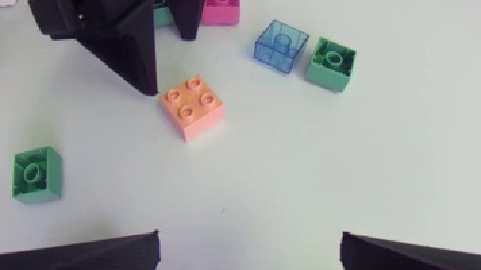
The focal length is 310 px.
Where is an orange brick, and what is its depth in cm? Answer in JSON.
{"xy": [192, 104], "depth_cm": 19.1}
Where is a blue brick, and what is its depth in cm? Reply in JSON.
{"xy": [280, 46], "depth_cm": 21.6}
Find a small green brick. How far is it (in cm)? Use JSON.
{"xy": [330, 66], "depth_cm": 21.5}
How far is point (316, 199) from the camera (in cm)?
19.5
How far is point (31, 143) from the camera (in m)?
0.190
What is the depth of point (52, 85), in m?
0.210
